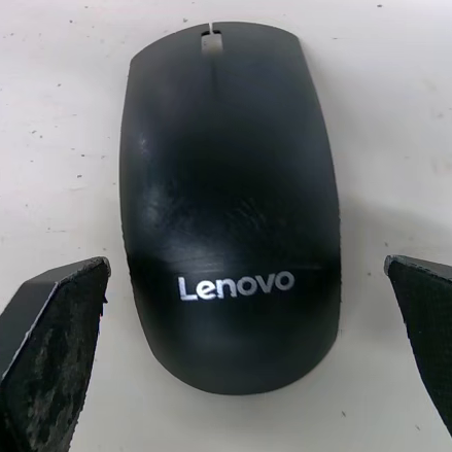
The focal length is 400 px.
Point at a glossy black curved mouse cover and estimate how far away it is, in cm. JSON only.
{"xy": [228, 190], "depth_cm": 9.6}
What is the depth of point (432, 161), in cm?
11.5
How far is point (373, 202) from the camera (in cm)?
11.3
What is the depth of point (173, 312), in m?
0.095
